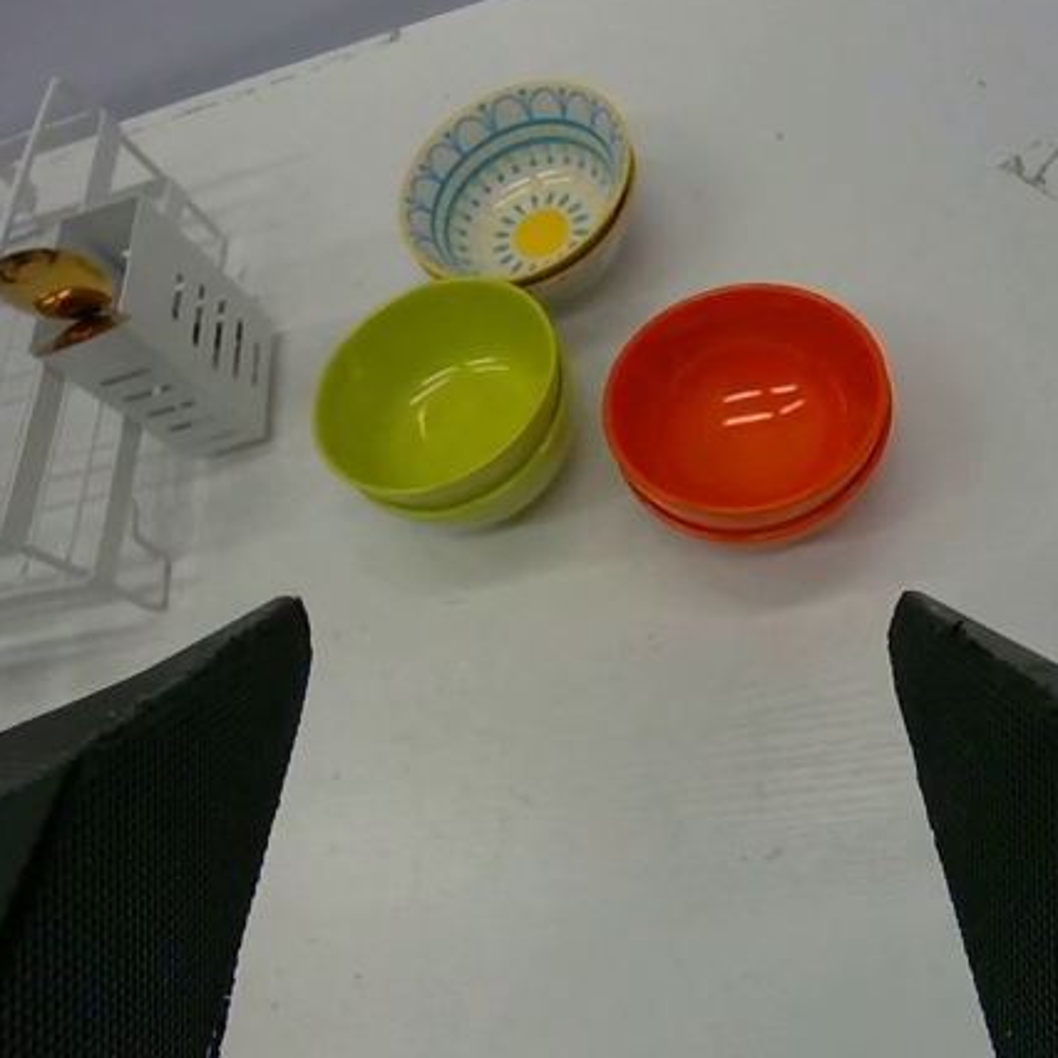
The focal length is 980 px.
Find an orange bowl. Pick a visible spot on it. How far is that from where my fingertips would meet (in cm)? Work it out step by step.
Where the fingertips would meet: at (599, 595), depth ≈ 14.9 cm
Orange bowl: at (746, 411), depth ≈ 42.6 cm
Ahead = object depth - fingertip depth = 42.6 - 14.9 = 27.7 cm
Right of the fingertips ≈ 6.1 cm
Down from the fingertips ≈ -4.7 cm
Distance = √(ahead² + right² + down²) = √(27.7² + 6.1² + (-4.7)²) = 28.8 cm
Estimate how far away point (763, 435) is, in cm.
42.2
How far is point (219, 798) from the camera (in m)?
0.11
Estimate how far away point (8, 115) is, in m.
0.73
